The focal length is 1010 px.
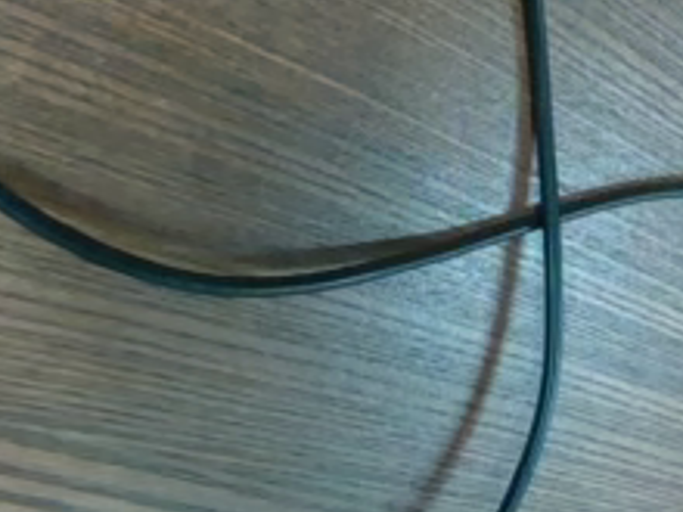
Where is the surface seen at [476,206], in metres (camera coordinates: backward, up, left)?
(-0.196, 0.010, -0.026)

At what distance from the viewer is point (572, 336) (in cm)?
22.1

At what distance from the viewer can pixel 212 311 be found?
0.573 feet

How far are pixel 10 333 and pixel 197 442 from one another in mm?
41

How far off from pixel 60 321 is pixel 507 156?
8.9 cm

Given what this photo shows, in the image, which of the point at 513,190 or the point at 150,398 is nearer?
the point at 150,398

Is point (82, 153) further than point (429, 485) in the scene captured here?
No

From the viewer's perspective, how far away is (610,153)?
208 mm

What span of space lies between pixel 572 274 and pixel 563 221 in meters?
0.01

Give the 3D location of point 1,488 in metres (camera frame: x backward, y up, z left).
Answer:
(-0.166, -0.038, 0.056)

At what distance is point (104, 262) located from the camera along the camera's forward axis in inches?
6.34

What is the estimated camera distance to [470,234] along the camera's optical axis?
19.7 centimetres

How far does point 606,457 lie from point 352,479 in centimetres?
7.3

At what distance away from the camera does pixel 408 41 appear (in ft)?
0.58

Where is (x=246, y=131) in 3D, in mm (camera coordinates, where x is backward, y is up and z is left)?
(-166, 20, 16)

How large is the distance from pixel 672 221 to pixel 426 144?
0.237ft

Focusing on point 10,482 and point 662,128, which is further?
point 662,128

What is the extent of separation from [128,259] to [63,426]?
3.1cm

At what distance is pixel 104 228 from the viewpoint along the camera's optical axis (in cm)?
16.0

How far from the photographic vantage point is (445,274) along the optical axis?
19.8 centimetres

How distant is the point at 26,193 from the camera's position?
0.15 metres
